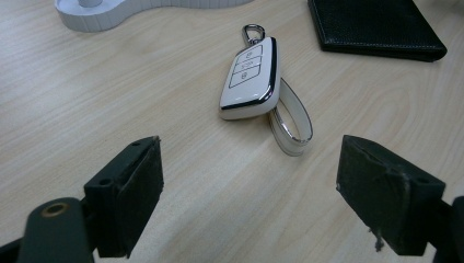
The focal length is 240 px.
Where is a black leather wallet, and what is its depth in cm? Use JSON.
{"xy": [375, 27], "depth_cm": 23.7}
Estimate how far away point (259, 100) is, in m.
0.15
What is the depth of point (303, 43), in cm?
23.6
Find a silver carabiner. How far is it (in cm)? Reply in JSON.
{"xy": [250, 27], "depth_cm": 23.9}
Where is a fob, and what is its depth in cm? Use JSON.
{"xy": [252, 86], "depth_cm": 15.4}
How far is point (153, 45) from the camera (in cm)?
21.0
